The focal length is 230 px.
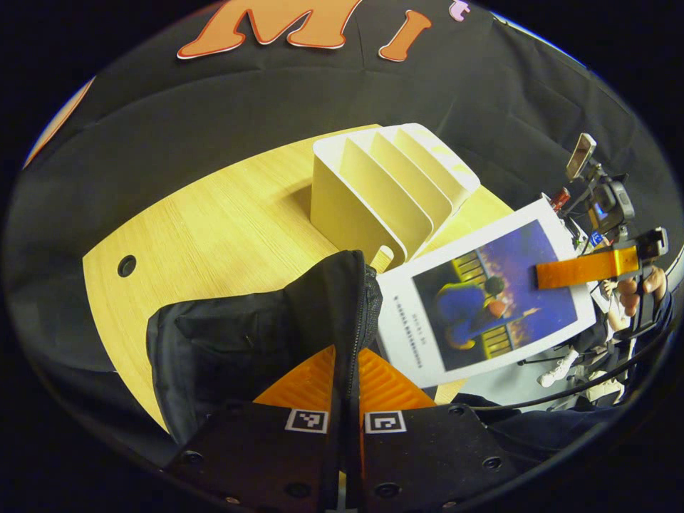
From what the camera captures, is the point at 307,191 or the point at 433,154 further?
the point at 307,191

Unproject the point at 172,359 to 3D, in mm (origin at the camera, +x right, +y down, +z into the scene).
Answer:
(-242, 164, 226)

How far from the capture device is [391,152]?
15.61 inches

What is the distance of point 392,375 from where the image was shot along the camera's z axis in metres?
0.099

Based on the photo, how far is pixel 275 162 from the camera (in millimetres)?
558

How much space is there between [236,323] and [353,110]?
0.792m

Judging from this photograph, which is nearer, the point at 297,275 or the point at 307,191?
the point at 297,275

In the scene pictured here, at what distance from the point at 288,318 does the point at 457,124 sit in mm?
1057

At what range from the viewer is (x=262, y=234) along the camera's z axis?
1.403 feet

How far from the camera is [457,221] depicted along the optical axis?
0.550 metres

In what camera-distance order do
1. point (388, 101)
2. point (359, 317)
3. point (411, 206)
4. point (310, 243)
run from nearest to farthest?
point (359, 317) → point (411, 206) → point (310, 243) → point (388, 101)

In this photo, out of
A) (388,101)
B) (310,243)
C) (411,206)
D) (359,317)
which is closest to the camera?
(359,317)

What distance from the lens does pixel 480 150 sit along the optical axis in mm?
929

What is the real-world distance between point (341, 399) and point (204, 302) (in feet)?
0.989

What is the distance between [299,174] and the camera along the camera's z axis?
540mm

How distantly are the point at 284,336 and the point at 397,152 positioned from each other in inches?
16.21

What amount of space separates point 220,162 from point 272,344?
20.42 inches

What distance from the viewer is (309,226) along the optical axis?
456 mm

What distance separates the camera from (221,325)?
280 mm

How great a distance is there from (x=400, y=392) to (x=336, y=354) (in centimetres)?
4.7

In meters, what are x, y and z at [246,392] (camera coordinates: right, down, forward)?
(-0.131, 0.211, 0.240)

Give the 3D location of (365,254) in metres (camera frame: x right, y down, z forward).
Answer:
(0.039, -0.003, 0.374)

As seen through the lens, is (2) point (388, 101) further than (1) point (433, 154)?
Yes
